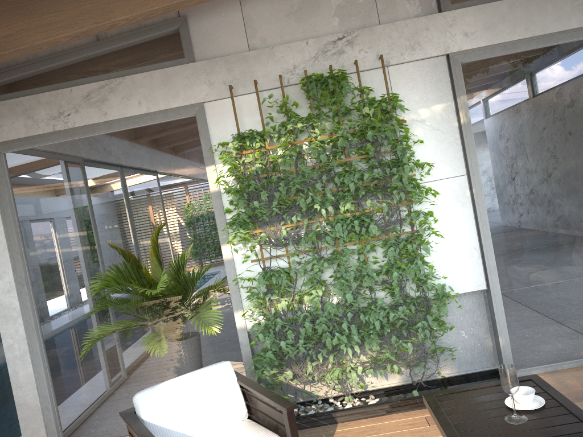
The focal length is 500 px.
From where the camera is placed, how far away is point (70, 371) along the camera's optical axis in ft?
13.9

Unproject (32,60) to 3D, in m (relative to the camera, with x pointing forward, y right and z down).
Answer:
(4.15, -2.13, -1.30)

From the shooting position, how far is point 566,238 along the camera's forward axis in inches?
160

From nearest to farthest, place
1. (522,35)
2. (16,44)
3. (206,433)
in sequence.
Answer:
(206,433) < (16,44) < (522,35)

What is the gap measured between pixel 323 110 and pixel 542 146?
69.9 inches

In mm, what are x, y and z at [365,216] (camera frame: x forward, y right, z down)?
(3933, 579, -16)

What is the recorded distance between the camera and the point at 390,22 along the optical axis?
4023 mm

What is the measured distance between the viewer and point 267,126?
3896 millimetres

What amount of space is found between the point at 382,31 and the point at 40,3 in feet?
8.32

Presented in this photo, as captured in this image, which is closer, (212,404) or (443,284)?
(212,404)

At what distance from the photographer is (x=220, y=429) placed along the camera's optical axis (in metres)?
3.17

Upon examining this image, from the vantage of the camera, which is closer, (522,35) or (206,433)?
(206,433)

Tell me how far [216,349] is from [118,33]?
8.89 ft

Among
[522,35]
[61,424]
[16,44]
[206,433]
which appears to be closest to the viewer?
[206,433]

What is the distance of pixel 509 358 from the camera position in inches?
161

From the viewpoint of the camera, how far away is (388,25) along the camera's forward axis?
3.99m

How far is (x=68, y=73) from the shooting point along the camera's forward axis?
4.15 meters

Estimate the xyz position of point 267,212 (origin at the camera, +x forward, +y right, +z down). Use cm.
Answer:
(395, -18, -5)

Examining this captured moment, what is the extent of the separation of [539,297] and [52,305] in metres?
4.02

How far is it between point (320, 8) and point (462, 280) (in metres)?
2.47

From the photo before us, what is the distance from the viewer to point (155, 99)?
4.08 m

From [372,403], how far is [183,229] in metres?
2.04

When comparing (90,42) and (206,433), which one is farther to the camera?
(90,42)
